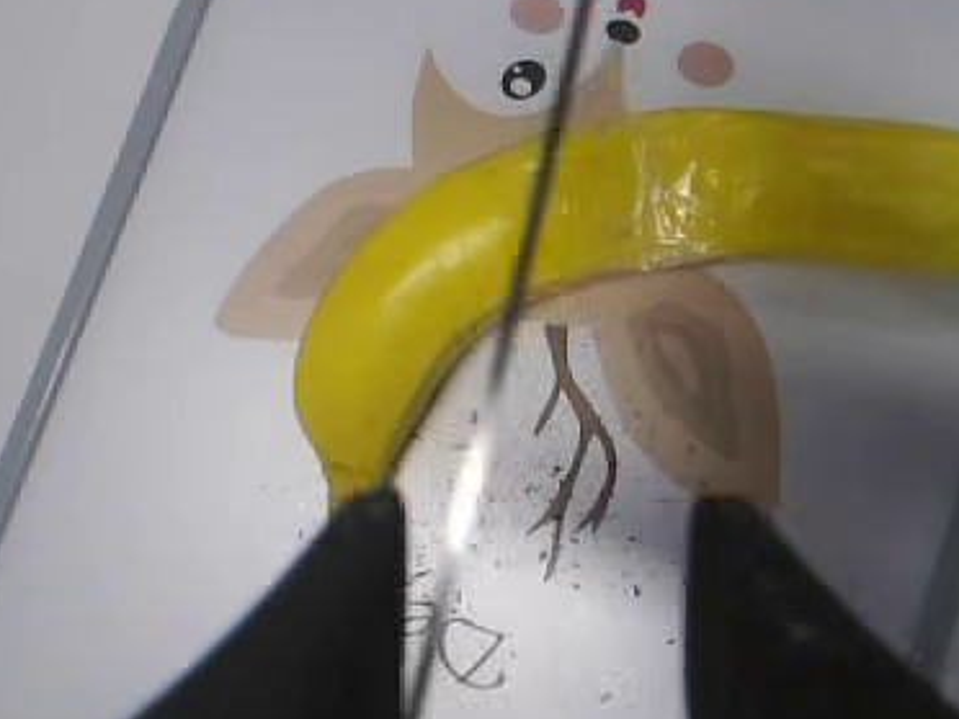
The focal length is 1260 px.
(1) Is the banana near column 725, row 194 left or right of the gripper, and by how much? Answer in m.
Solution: 0.04 right
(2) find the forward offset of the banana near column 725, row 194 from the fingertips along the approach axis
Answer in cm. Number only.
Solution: 15
